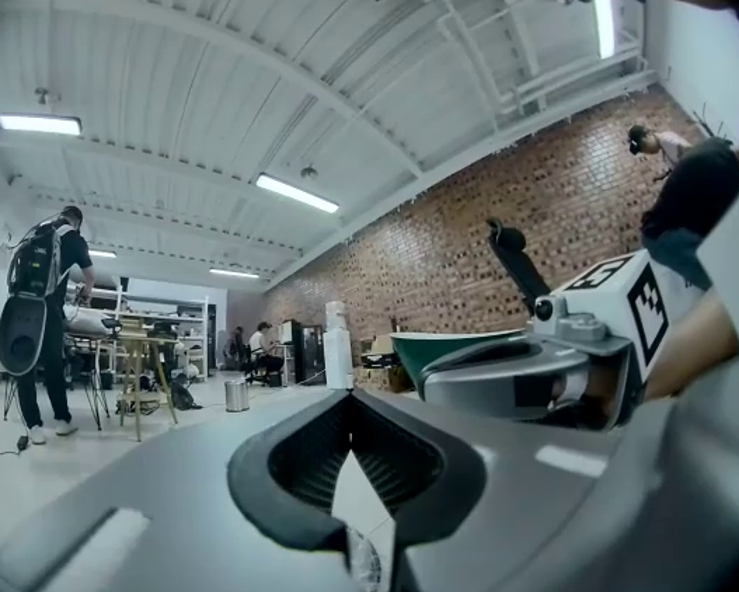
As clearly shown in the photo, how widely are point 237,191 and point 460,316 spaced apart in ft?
10.61

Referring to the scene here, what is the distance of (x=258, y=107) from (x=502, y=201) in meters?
2.79

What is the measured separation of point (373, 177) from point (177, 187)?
2919mm

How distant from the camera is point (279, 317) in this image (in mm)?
5012

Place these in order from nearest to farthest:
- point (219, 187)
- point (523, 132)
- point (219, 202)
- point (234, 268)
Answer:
point (523, 132)
point (219, 187)
point (219, 202)
point (234, 268)

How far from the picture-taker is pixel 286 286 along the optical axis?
492.3 cm

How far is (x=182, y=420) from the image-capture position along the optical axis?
1.32 m

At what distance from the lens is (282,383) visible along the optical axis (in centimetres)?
349.4

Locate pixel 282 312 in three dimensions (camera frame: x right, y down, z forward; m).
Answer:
(-2.136, 0.406, 4.952)

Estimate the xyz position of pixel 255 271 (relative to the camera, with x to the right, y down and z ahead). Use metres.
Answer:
(-3.049, -0.658, 5.214)

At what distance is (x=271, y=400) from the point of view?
2.29 meters

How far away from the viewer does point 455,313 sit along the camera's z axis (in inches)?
90.79

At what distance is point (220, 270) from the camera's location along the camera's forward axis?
13.958ft

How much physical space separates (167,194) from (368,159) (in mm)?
3039

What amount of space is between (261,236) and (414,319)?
334.8 cm

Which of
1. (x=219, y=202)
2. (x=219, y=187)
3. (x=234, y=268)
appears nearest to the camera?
(x=219, y=187)

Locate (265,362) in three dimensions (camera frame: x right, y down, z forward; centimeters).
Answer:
(-187.4, 123.1, 351.1)

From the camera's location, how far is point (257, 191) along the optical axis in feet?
8.41

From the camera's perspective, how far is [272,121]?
1.77 metres

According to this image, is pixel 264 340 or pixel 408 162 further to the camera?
pixel 264 340

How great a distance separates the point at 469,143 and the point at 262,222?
3562mm

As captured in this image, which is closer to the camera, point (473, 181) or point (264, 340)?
point (473, 181)
